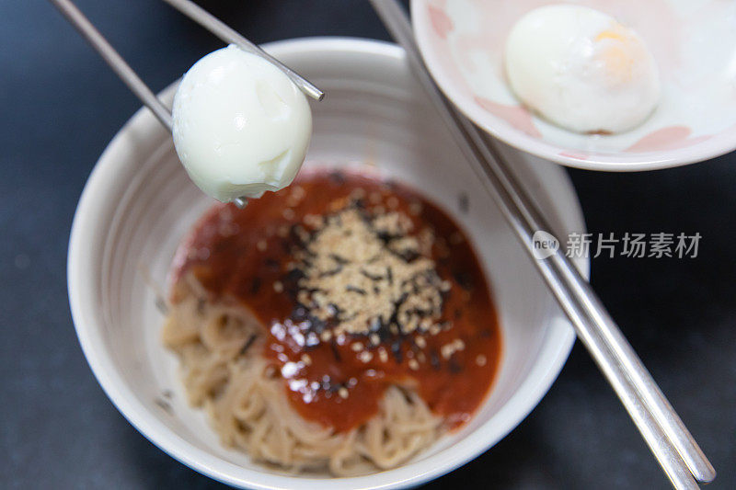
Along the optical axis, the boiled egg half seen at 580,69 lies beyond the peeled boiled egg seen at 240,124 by 0.06 m.
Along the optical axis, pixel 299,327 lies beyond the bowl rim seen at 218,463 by 0.07 m.
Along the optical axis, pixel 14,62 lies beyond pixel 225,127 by 0.18 m.
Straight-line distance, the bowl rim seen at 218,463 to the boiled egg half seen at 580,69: 0.19 m.
